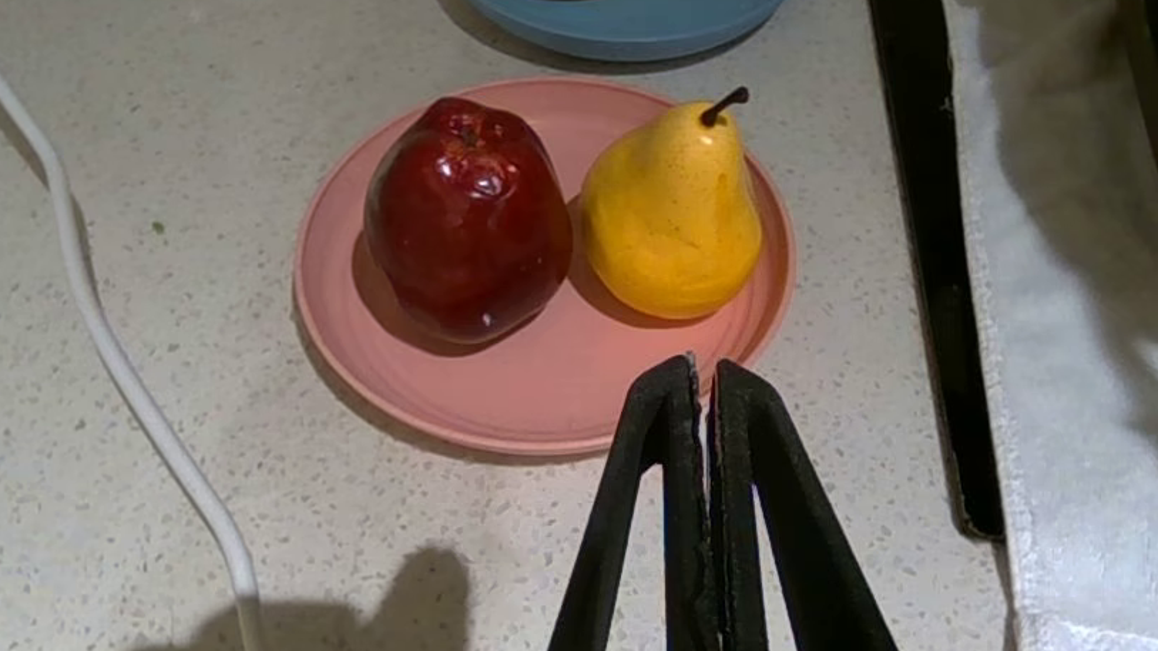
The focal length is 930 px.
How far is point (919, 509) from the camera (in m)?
0.336
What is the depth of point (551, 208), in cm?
33.5
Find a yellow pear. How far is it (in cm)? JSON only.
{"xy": [665, 193], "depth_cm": 32.8}
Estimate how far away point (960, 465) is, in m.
0.347
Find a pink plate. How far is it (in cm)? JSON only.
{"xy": [520, 396], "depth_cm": 35.8}
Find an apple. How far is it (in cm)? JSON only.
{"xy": [469, 232], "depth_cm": 31.6}
